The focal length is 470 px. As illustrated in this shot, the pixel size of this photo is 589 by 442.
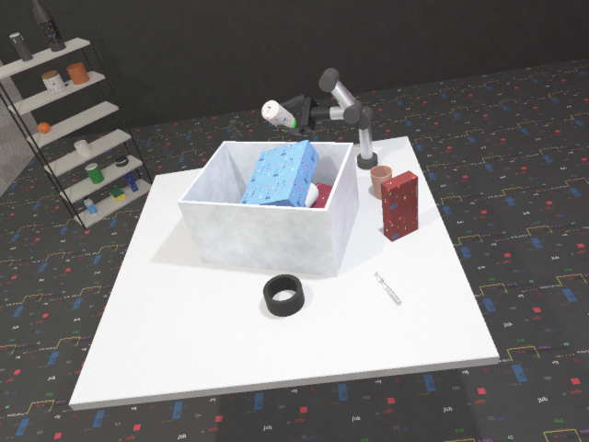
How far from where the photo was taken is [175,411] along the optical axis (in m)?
1.828

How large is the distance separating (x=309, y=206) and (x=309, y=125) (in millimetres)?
368

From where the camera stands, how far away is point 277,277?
1.183 meters

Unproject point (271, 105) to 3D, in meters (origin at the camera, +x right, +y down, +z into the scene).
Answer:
(-0.076, -0.373, 1.514)

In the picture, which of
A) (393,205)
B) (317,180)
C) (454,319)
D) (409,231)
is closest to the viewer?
(454,319)

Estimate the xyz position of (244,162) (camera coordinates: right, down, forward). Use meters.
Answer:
(-0.154, -0.180, 1.444)

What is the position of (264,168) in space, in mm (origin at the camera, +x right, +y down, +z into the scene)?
(-81, -141, 1274)

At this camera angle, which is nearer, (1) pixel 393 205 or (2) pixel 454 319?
(2) pixel 454 319

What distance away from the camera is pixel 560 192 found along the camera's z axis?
2.424 m

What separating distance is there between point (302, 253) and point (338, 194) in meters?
0.175

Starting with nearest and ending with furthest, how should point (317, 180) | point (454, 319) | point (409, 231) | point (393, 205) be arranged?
1. point (454, 319)
2. point (393, 205)
3. point (409, 231)
4. point (317, 180)

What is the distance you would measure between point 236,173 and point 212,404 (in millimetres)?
937

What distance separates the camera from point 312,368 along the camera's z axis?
1020mm

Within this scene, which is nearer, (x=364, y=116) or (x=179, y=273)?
(x=179, y=273)

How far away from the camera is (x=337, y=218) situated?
1177mm

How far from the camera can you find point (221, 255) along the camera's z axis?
130.0 centimetres

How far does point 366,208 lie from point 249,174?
0.377 m

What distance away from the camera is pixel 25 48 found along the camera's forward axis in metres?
2.391

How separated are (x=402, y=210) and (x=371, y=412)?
0.852m

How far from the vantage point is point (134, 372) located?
1.091 metres

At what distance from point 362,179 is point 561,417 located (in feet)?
3.414

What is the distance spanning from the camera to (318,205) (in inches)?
51.01
